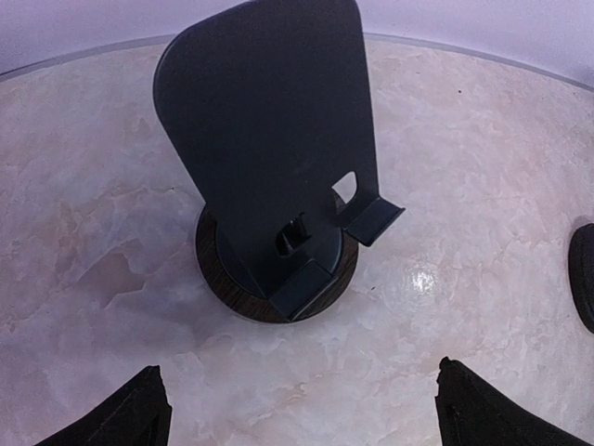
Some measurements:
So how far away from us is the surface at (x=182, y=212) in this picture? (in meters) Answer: 0.186
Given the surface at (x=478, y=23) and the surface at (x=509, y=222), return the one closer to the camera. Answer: surface at (x=509, y=222)
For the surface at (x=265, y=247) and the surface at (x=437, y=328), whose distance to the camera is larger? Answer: surface at (x=437, y=328)
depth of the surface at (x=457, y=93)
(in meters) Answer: 0.268
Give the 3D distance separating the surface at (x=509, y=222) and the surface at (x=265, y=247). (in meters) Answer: 0.214
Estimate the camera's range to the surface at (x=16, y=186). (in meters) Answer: 0.170
